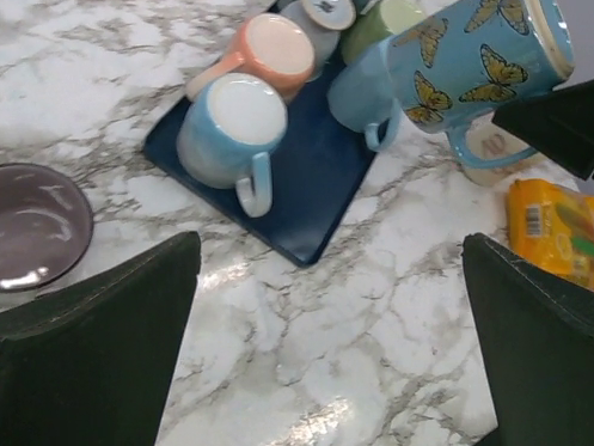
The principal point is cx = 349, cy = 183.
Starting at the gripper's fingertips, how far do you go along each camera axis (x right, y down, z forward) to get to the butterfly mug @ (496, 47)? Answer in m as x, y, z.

[0.103, -0.108, 0.157]

